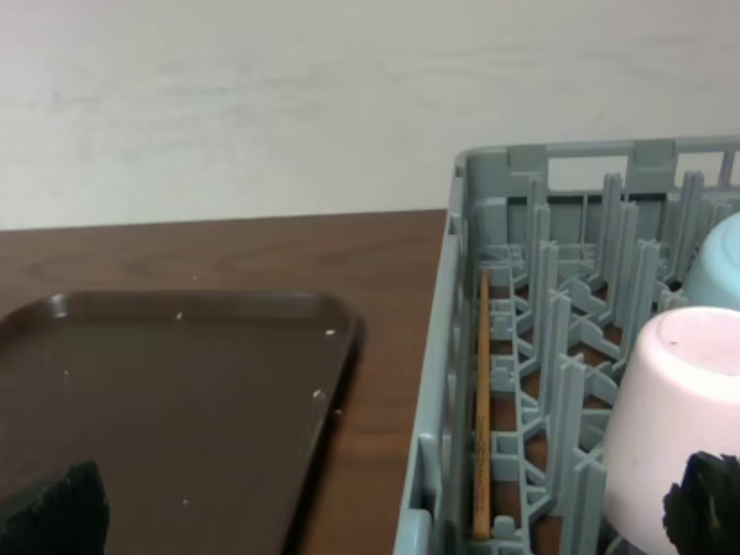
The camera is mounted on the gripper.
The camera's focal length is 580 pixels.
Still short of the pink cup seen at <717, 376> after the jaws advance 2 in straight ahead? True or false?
true

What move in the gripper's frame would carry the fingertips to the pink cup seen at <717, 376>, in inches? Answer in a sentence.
The TCP reaches the pink cup seen at <717, 376> after a tool-frame translation of 4.6 in to the right, 1.5 in down and 3.9 in forward.

